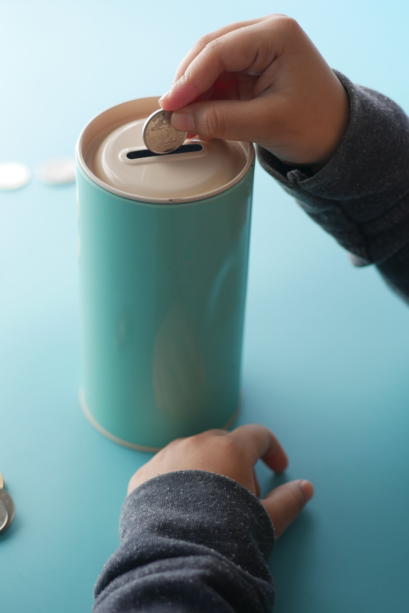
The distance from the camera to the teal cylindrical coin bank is 34.8 centimeters.
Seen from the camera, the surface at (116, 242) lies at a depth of 34.2 centimeters.
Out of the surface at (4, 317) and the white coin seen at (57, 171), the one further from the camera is the white coin seen at (57, 171).
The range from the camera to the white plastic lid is 34.4 centimeters.
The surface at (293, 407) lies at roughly 42.6 centimeters from the camera.
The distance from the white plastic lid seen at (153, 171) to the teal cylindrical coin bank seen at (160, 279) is 4.2 centimeters.
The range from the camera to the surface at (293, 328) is 46.2 centimeters.
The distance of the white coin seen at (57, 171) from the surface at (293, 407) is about 22.2 centimeters.
